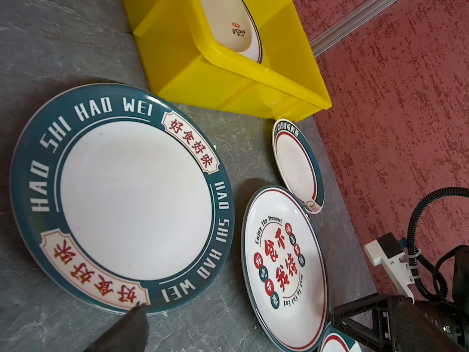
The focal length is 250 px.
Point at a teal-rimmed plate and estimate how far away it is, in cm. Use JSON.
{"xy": [298, 165], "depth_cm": 50.9}
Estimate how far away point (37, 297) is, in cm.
14.9
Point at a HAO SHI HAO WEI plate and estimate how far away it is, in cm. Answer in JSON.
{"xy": [123, 207], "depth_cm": 20.1}
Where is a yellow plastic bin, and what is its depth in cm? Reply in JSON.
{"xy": [196, 73], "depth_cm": 24.8}
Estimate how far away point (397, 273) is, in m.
0.346
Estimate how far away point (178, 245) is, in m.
0.229
